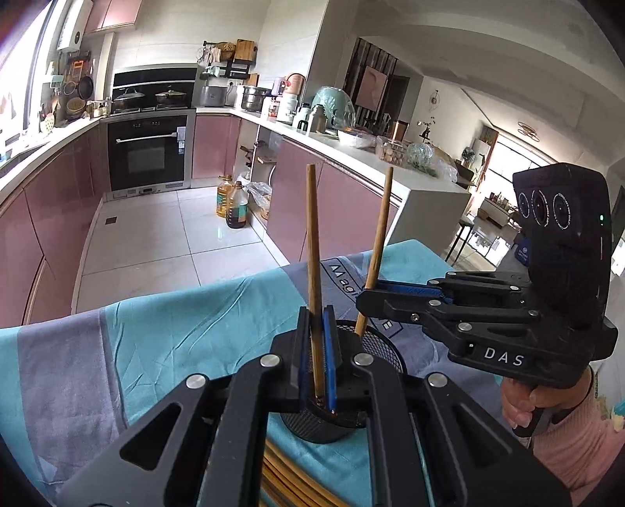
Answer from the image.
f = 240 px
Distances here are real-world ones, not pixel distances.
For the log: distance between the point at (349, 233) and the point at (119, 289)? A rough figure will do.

124 centimeters

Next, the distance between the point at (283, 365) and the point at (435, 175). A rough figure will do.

115 centimeters

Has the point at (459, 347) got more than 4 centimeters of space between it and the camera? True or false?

True

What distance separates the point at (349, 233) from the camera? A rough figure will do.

89 centimeters

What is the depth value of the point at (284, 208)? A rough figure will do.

131 centimeters

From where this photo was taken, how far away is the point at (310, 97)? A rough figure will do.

149 centimeters

